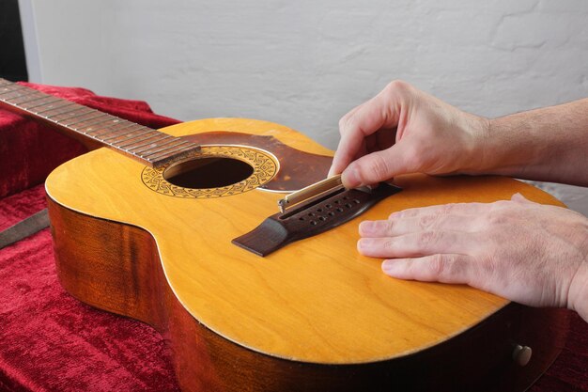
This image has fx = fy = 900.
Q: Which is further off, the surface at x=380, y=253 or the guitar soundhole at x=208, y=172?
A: the guitar soundhole at x=208, y=172
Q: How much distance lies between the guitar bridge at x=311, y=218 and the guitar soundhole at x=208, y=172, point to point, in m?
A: 0.230 metres
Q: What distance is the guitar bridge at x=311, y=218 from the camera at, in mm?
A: 836 millimetres
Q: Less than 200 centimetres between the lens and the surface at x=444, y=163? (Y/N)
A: Y
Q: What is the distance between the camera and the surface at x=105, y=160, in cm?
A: 98.1 centimetres
